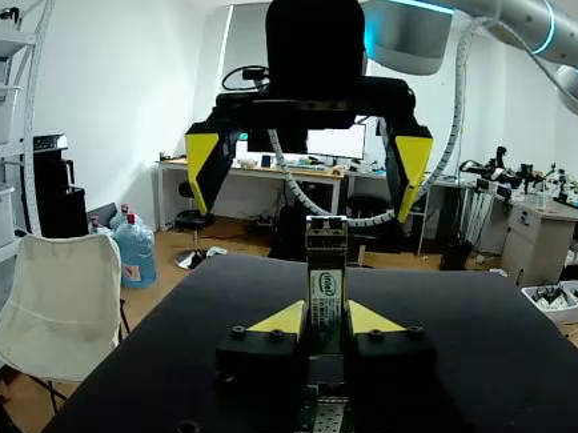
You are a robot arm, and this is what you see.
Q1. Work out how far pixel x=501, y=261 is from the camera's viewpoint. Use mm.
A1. 1638 mm

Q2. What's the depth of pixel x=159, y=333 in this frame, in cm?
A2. 34.1 cm

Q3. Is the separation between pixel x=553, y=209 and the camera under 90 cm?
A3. no

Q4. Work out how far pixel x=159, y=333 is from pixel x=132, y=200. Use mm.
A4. 2407 mm

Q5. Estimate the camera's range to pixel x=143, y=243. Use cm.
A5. 169.8 cm

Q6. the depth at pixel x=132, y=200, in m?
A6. 2.348 m

